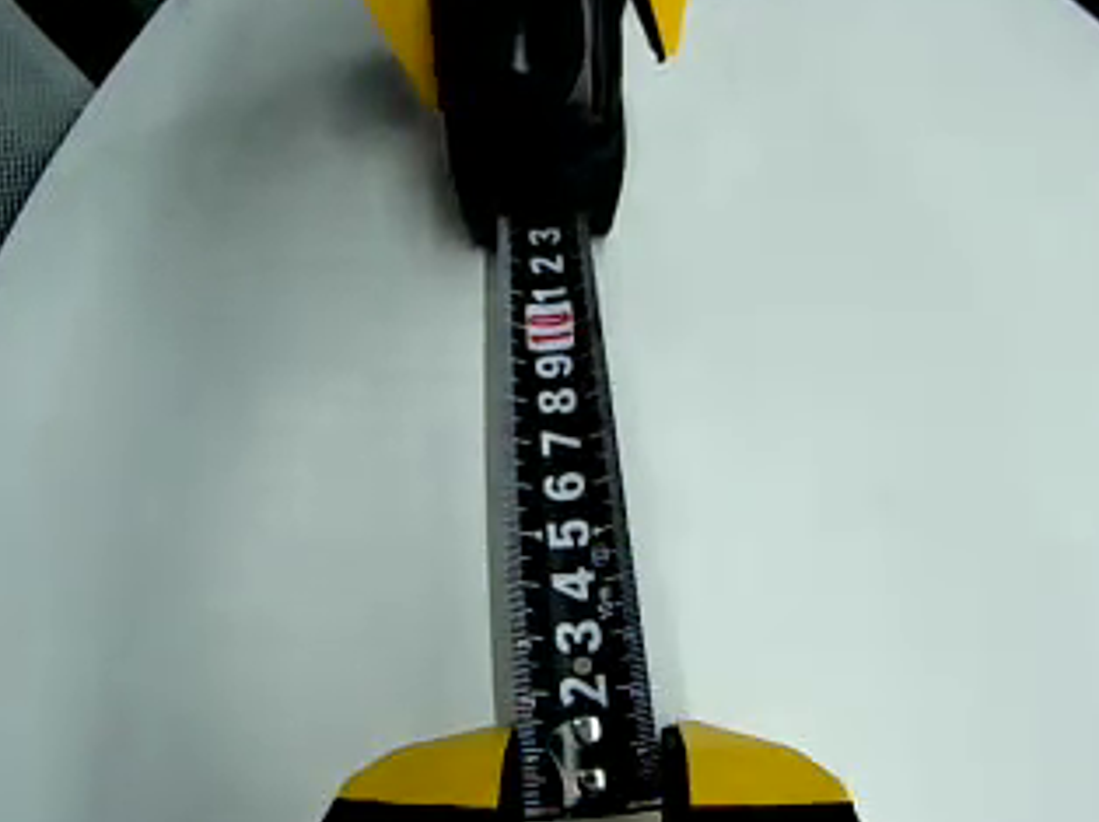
Need depth of the black tape measure at column 582, row 718 from the camera. Use millimetres. Answer: 117
In this image, is the black tape measure at column 582, row 718 narrower than 40 mm? Yes or no? Answer: Yes
